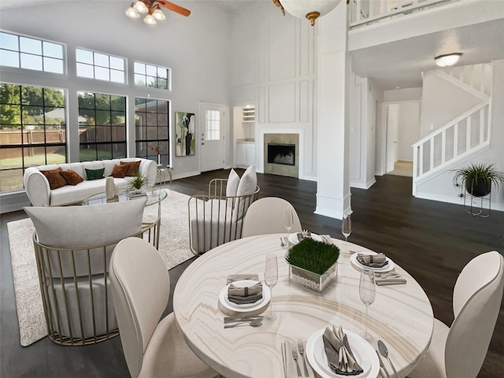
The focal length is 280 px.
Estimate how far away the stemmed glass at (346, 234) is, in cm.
146.0
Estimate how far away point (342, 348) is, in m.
0.81
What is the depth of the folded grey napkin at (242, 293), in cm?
108.1
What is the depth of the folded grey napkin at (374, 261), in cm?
138.0
